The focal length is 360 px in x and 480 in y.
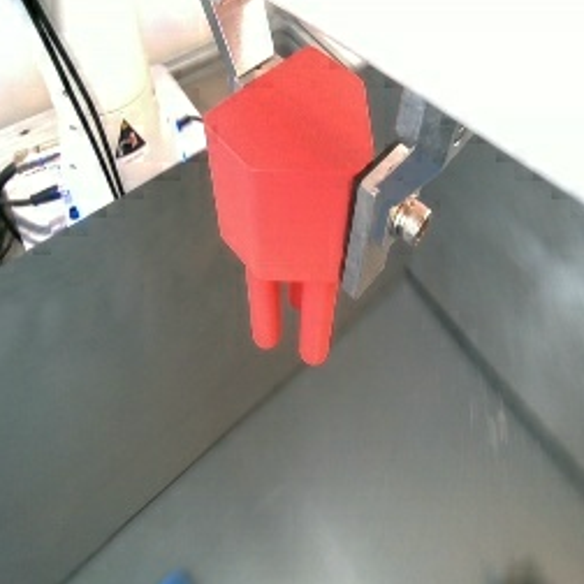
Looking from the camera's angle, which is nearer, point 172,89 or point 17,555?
point 17,555

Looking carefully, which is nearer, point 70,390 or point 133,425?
point 70,390

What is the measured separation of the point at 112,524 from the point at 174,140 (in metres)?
0.345

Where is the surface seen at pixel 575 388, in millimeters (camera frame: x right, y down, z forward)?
(302, 77, 388)

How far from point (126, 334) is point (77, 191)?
7.75 inches

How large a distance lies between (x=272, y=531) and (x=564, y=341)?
341 millimetres

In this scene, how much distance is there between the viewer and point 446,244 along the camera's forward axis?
46.1 centimetres

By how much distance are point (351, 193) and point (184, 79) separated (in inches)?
27.59

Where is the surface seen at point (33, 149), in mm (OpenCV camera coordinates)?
(-337, -140, 463)

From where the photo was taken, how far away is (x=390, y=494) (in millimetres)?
375

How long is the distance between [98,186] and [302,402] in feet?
1.002

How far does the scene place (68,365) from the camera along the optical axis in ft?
0.981

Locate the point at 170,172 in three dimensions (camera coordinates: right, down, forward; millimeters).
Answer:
(-109, -80, 322)

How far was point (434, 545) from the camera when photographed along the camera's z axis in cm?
35.7

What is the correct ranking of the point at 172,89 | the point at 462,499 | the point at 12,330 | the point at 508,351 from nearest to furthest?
the point at 12,330, the point at 462,499, the point at 508,351, the point at 172,89

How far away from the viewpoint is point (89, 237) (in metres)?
0.296

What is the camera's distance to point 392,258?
0.468 metres

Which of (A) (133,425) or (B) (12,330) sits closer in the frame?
(B) (12,330)

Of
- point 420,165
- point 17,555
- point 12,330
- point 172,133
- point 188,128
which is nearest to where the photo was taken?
point 420,165

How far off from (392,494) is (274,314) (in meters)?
0.274

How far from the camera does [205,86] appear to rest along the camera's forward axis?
0.702 m

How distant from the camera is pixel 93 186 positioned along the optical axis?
424mm

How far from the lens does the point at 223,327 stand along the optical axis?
0.369m
